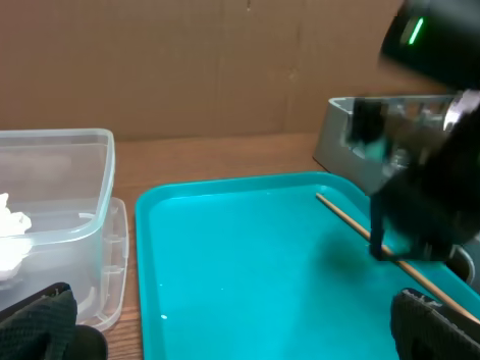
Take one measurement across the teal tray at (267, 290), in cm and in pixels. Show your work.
Physical size ≈ 26.8 cm
Edges: (139, 272), (398, 268)
Apparent size = √((398 − 139)² + (272 − 268)²) = 259 px
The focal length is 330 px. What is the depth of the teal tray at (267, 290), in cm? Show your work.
Distance = focal length × physical size ÷ apparent size = 330 × 26.8 ÷ 259 = 34.1 cm
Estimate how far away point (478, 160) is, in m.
0.212
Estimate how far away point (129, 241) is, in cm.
36.3
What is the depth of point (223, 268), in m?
0.336
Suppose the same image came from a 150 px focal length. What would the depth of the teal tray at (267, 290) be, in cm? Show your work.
Distance = focal length × physical size ÷ apparent size = 150 × 26.8 ÷ 259 = 15.5 cm
